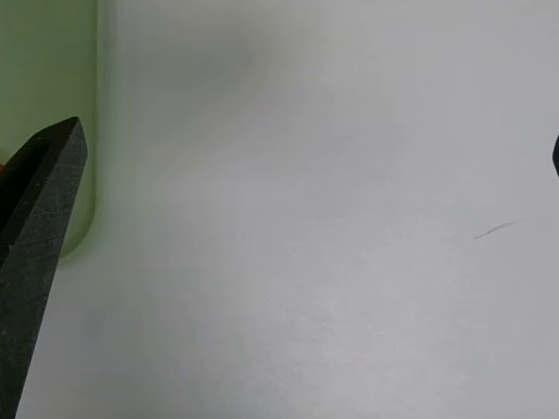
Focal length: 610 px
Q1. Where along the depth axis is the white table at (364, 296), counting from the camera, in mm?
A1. 318 mm

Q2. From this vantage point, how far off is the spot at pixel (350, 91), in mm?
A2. 309 mm

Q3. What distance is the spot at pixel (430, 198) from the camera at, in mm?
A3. 315 mm

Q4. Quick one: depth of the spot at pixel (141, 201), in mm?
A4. 307 mm

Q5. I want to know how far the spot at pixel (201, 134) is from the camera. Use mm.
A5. 306 mm

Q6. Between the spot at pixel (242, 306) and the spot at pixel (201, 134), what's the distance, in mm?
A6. 90 mm

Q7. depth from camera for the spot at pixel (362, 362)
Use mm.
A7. 320 mm

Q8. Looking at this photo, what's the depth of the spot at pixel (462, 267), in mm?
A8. 319 mm

